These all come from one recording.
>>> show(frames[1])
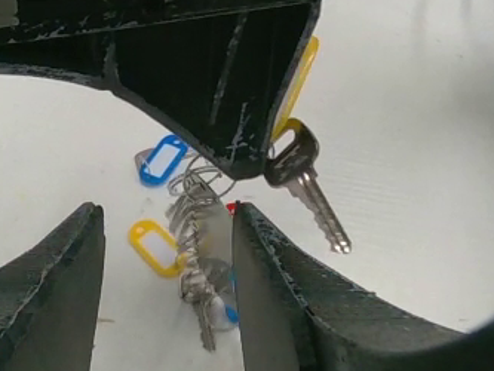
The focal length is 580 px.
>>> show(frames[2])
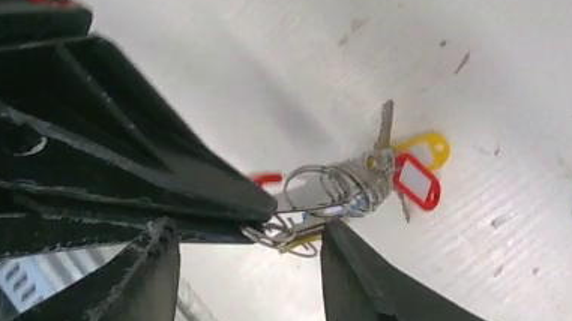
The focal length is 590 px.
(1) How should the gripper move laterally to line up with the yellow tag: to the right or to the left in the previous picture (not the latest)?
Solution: Left
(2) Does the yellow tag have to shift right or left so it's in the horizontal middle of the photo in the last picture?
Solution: Left
